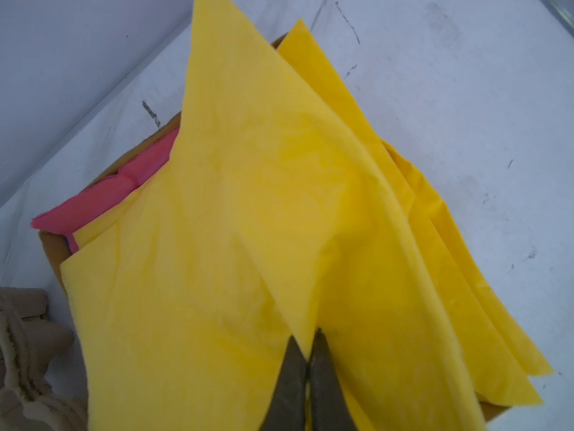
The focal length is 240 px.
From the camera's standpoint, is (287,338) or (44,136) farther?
(44,136)

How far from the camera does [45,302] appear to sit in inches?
9.57

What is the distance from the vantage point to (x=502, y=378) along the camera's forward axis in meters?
0.101

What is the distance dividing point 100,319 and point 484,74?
29.0 centimetres

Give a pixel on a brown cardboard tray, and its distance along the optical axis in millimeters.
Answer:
(52,257), 168 millimeters

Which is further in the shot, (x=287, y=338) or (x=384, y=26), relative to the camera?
(x=384, y=26)

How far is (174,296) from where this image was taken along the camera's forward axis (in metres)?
0.138

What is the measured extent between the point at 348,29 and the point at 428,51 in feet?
0.203

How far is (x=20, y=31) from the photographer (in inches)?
7.27

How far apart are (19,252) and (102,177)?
0.182m

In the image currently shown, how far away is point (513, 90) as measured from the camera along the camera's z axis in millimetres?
151

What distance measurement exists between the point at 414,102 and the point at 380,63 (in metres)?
0.038

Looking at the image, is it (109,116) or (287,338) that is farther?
(109,116)

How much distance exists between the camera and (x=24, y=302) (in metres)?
0.224

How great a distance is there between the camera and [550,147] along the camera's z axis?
0.480 ft

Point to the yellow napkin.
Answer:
(263,187)

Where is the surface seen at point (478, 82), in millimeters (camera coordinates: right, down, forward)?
(135, -87, 157)

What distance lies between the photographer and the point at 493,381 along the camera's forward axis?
104 millimetres

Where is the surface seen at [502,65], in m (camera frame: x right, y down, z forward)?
(0.149, -0.097, 0.153)
